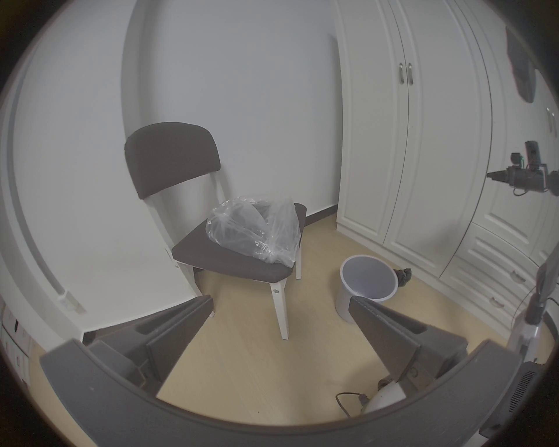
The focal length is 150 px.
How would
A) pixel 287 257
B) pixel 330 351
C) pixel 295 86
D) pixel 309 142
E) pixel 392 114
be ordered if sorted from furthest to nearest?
1. pixel 309 142
2. pixel 295 86
3. pixel 392 114
4. pixel 330 351
5. pixel 287 257

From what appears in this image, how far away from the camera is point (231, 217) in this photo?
38.6cm

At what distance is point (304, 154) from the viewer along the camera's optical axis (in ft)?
3.192

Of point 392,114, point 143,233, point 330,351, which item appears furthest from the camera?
point 392,114

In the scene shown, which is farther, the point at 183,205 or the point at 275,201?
the point at 183,205

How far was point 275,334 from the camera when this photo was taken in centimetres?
54.9

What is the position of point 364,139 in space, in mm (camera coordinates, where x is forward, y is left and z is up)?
(715, -483, 481)

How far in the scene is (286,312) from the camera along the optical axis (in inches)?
16.41

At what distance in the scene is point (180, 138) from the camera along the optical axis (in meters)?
0.401

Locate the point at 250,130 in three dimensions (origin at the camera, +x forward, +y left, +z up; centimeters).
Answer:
(72.6, 15.6, 50.8)

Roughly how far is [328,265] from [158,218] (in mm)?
866

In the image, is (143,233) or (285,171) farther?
(285,171)

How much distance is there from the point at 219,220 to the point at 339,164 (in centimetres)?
116.5

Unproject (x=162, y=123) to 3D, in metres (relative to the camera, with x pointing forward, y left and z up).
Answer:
(0.333, 0.355, 0.307)

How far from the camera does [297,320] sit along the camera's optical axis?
59.9 cm

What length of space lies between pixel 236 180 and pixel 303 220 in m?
0.495

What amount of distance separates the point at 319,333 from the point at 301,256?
0.496 m

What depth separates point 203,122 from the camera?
0.591 m

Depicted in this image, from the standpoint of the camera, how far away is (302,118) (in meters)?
0.844

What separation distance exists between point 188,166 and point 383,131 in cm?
90.5

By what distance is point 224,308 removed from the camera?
666 mm

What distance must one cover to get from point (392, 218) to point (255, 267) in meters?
0.822
